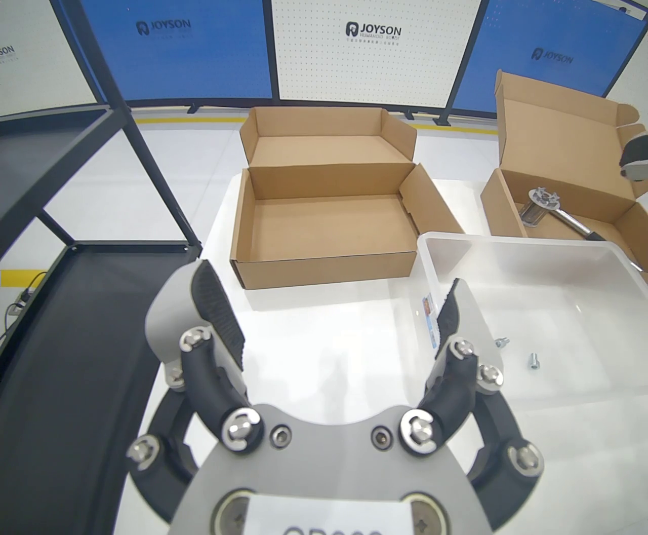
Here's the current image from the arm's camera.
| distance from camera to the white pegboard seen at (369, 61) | 63 inches |
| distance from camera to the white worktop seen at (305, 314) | 13 inches |
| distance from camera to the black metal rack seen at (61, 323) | 19 inches |
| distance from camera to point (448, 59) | 63 inches |
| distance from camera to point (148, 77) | 69 inches |
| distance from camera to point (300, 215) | 17 inches |
